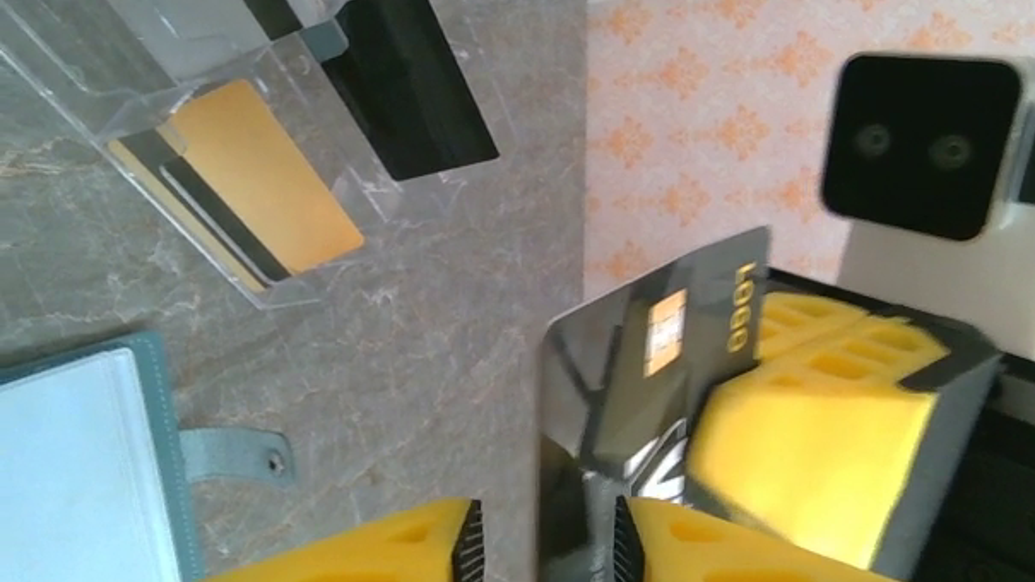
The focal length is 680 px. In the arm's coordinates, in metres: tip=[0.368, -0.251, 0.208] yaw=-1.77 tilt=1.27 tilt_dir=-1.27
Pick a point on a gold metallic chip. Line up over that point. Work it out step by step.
Gold metallic chip: at (666, 332)
Going straight down, the gripper lands at: (547, 528)
Error right in the image ≈ 0.005 m
Error up in the image ≈ 0.027 m
Image right, in the arm's axes = (cos(yaw), sin(yaw)) = (cos(-1.77), sin(-1.77)) = (-0.198, -0.980)
Image up, in the arm's axes = (-sin(yaw), cos(yaw)) = (0.980, -0.198)
Move = error right × image right + error up × image up = 0.005 × (-0.198, -0.980) + 0.027 × (0.980, -0.198) = (0.025, -0.010) m
Goal = tip + move = (0.368, -0.251) + (0.025, -0.010) = (0.393, -0.261) m
Distance to move = √(0.025² + (-0.010)²) = 0.027 m
Lined up to begin with (within 0.02 m)? 0.027 ≥ 0.02, so no
